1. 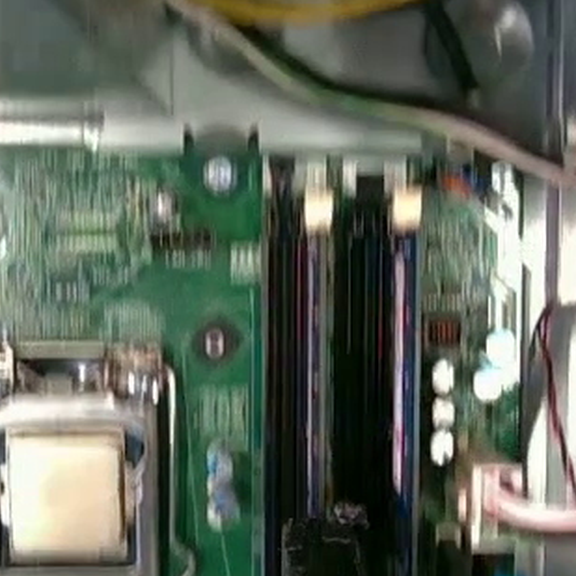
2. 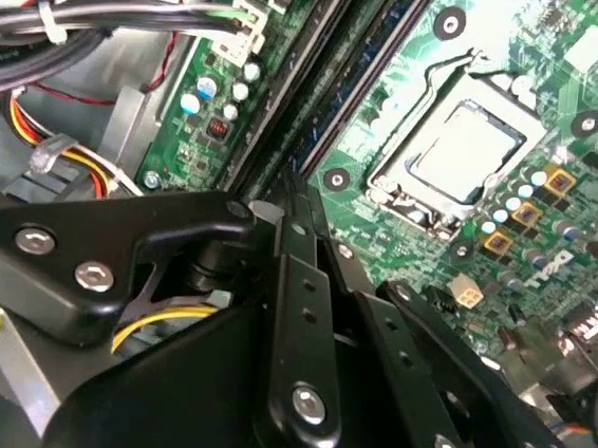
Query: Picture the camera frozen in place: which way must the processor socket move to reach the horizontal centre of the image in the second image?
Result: left
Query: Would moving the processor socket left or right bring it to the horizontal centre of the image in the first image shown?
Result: right
